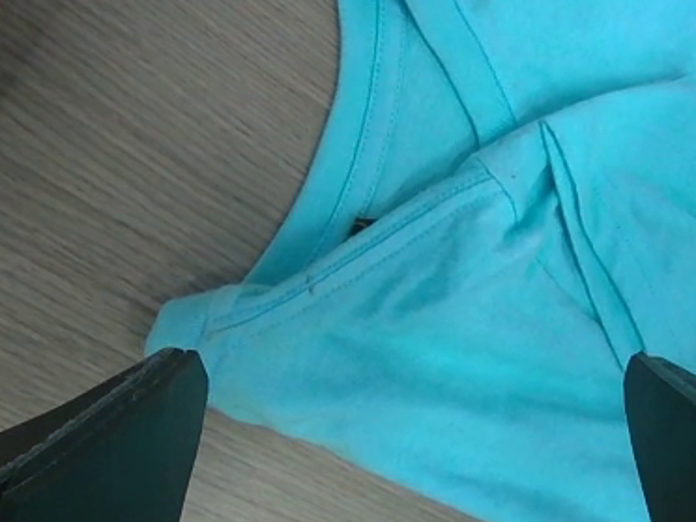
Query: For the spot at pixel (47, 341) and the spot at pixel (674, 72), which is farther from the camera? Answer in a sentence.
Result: Checking the spot at pixel (47, 341) against the spot at pixel (674, 72), the farther from the camera turns out to be the spot at pixel (674, 72).
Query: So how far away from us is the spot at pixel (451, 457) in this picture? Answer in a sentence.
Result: The distance between the camera and the spot at pixel (451, 457) comes out to 25.0 cm.
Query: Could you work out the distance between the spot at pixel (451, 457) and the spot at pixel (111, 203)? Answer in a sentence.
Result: The distance of the spot at pixel (451, 457) from the spot at pixel (111, 203) is about 13.7 cm.
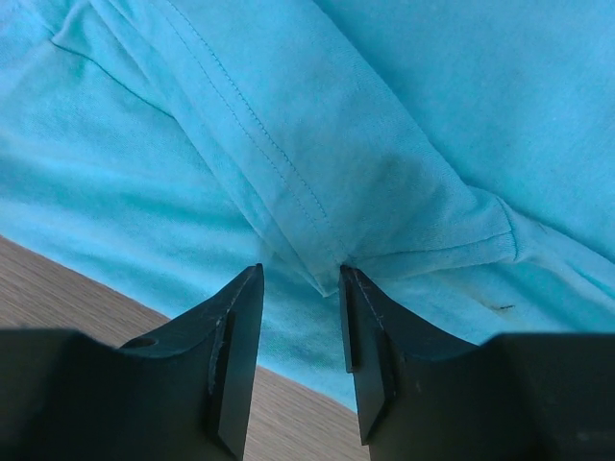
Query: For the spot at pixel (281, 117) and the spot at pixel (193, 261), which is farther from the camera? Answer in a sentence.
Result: Checking the spot at pixel (281, 117) against the spot at pixel (193, 261), the farther from the camera turns out to be the spot at pixel (193, 261).
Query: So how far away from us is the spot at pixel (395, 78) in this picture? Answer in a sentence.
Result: The distance between the camera and the spot at pixel (395, 78) comes out to 12.4 cm.
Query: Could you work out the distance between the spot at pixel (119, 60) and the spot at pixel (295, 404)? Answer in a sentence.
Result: The distance of the spot at pixel (119, 60) from the spot at pixel (295, 404) is about 16.9 cm.
